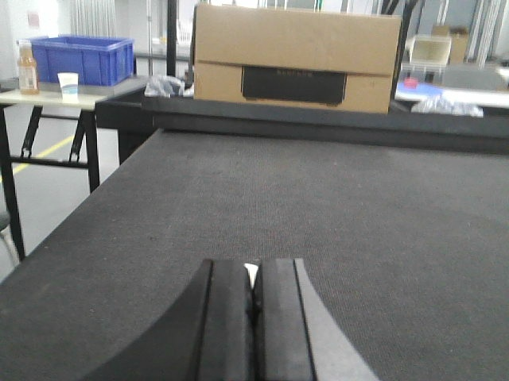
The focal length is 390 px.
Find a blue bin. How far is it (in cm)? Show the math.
Location: (79, 56)
Opposite edges: (34, 57), (133, 63)
Span in pixels = √((133 − 34)² + (63 − 57)²) = 99 px
True span ≈ 40.2 cm
Distance from the camera = focal length × true span ÷ span in pixels = 390 × 40.2 ÷ 99 = 158.4 cm
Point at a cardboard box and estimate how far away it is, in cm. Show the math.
Location: (295, 55)
Opposite edges: (192, 50), (396, 65)
Span in pixels = √((396 − 192)² + (65 − 50)²) = 205 px
True span ≈ 48.6 cm
Distance from the camera = focal length × true span ÷ span in pixels = 390 × 48.6 ÷ 205 = 92.5 cm
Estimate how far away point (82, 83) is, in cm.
148.4
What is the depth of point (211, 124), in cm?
91.0
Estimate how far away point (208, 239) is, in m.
0.452
